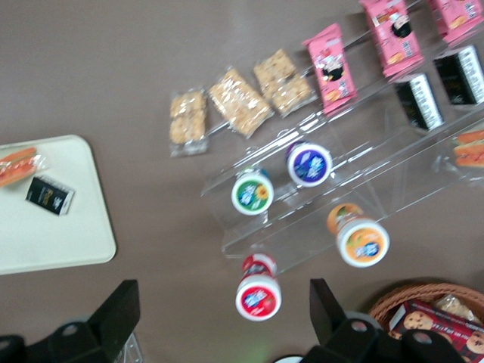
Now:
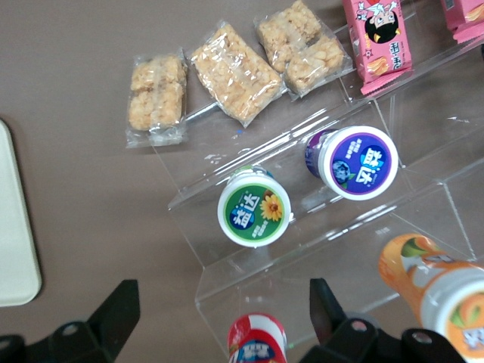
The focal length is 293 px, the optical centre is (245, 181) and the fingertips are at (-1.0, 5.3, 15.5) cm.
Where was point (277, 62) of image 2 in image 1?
[266, 94]
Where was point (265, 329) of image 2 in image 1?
[263, 260]
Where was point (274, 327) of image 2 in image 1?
[268, 260]
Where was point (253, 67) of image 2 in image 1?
[251, 99]
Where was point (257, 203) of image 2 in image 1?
[253, 190]
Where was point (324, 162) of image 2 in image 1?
[289, 166]
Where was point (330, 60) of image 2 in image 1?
[301, 92]
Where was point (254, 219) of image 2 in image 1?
[252, 199]
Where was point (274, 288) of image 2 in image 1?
[268, 238]
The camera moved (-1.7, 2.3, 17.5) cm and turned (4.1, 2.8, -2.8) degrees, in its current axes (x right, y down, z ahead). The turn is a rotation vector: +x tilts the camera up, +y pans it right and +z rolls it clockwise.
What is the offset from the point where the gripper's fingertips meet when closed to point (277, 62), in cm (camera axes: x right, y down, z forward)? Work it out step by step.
Same point in image 1: (266, 94)
Lens distortion: small
Without the rotation = (266, 94) rotated by (-4.1, -2.8, 2.8) degrees = (255, 117)
Shift in y = 117 − 62 = 55 px
Pixels from centre = 117 − 181 = -64 px
Depth = (focal length × move down − pixels from centre × move ahead) / shift = (293 × 2.3 − (-64) × 17.5) / 55 = (673.9 − (-1120)) / 55 = 1793.9 / 55 = 32.6 cm
Right of the camera ≈ 3.6 cm
Down from the camera ≈ -13.4 cm
From the fingertips = (right, down, depth) − fingertips = (3.6, -13.4, 32.6) − (-1.0, 5.3, 15.5) = (4.6, -18.7, 17.1) cm
Would the fingertips close on that exact spot? no
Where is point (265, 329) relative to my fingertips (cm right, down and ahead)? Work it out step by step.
Same point in image 1: (263, 260)
Lens distortion: small
Without the rotation = (263, 260) rotated by (-4.1, -2.8, 2.8) degrees = (244, 283)
Shift in y = 283 − 329 = -46 px
Pixels from centre = 283 − 181 = 102 px
Depth = (focal length × move down − pixels from centre × move ahead) / shift = (293 × 2.3 − 102 × 17.5) / (-46) = (673.9 − 1785) / (-46) = -1111.1 / (-46) = 24.2 cm
Right of the camera = (x − centre x) × depth / focal length = (265 − 245) × 24.2 / 293 = 1.7 cm
Down from the camera = (y − centre y) × depth / focal length = (329 − 181) × 24.2 / 293 = 12.2 cm
From the fingertips = (right, down, depth) − fingertips = (1.7, 12.2, 24.2) − (-1.0, 5.3, 15.5) = (2.7, 6.9, 8.7) cm
Would the fingertips close on that exact spot? no
